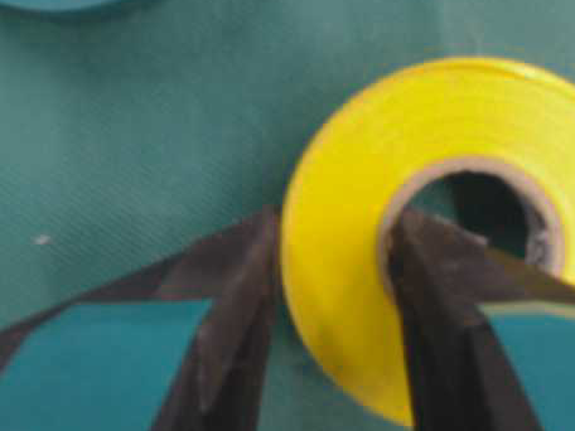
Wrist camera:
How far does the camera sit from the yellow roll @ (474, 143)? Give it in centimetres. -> 13.9 centimetres.
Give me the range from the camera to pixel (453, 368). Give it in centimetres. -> 9.5 centimetres.
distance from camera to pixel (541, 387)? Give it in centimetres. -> 7.8 centimetres.
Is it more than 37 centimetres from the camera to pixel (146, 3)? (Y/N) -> N.
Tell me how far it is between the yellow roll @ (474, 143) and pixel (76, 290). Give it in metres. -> 0.091 metres.
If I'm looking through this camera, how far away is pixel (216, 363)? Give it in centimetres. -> 10.5 centimetres.
